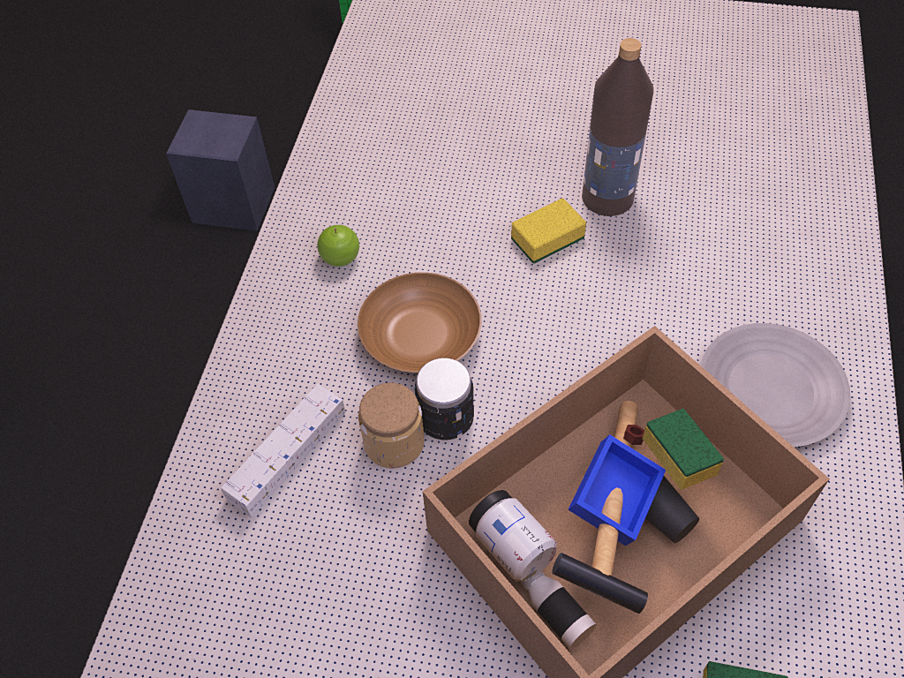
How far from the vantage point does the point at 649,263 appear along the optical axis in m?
1.523

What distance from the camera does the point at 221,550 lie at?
126.0cm

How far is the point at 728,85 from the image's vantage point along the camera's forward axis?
5.790ft

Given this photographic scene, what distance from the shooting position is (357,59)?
183.9 cm

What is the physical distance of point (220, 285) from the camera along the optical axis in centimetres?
250.2

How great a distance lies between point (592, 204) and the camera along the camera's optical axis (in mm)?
1578

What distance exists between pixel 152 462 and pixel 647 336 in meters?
1.355

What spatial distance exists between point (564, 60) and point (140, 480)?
1.315m

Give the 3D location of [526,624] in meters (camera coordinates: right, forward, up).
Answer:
(0.087, 1.102, -0.332)

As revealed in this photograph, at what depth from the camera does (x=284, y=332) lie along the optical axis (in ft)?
4.806

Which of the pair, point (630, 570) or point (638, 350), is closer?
point (630, 570)

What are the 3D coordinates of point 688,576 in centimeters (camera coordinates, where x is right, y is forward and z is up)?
(30.3, 121.8, -30.4)

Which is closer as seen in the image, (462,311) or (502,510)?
(502,510)

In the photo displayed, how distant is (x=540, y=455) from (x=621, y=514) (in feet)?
0.571

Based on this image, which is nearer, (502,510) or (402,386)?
(502,510)

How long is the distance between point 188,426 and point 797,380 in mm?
887

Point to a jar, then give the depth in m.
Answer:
(391, 425), 1.248 m

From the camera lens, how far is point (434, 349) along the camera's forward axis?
1434 mm

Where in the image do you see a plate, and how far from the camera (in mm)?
(782,379), 1385 mm
